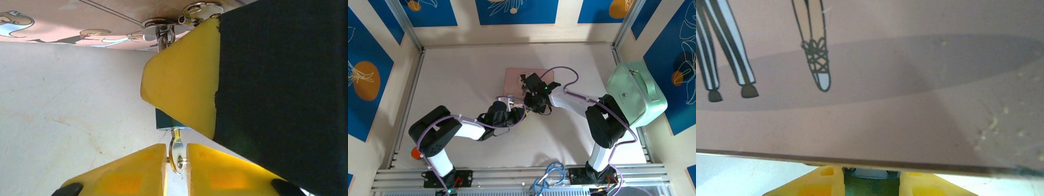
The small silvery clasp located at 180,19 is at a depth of 10.2 cm.
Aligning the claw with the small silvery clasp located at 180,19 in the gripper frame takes 0.2 cm right and 4.5 cm up.
